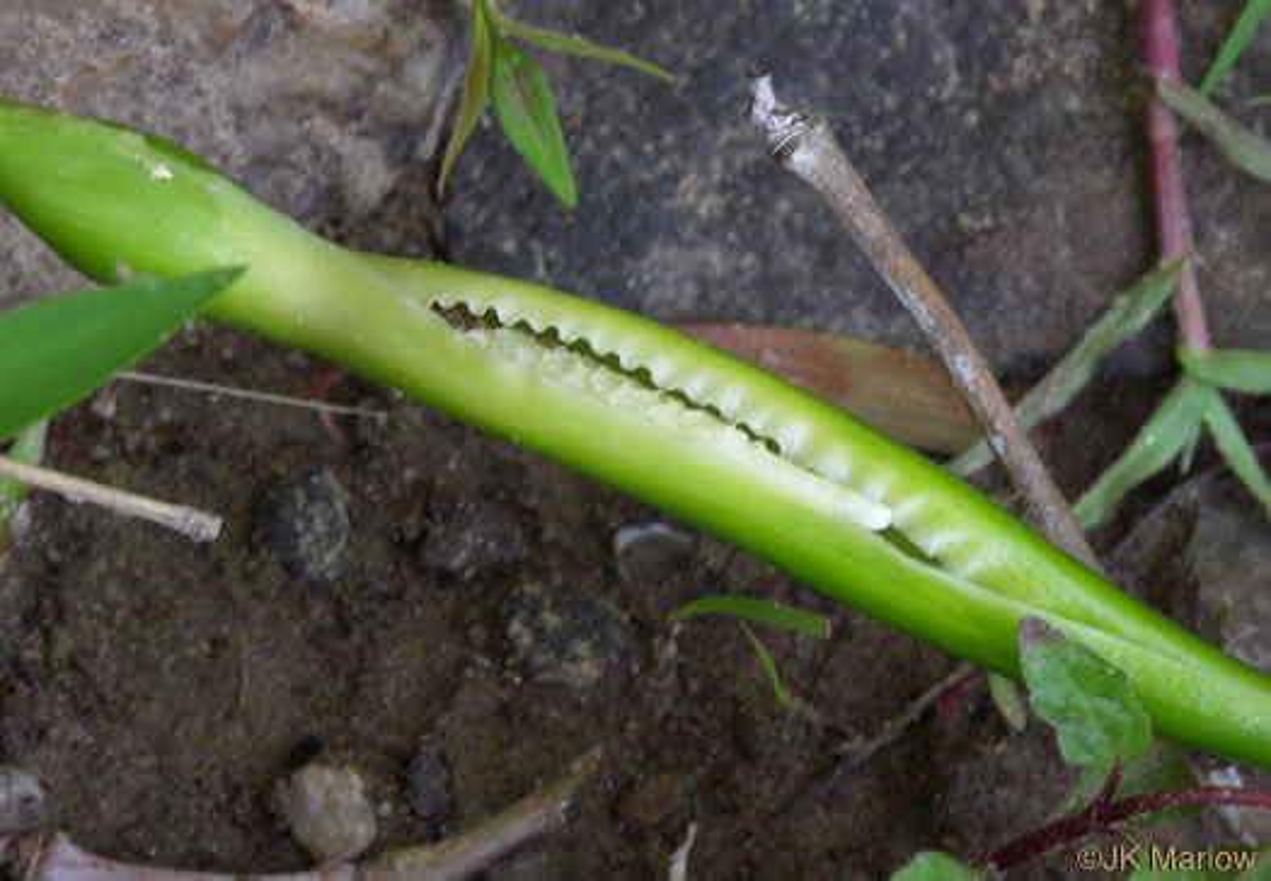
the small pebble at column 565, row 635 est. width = 0.011m
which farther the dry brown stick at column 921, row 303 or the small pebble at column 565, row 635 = the small pebble
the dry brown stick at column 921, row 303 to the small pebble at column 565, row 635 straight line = 0.062m
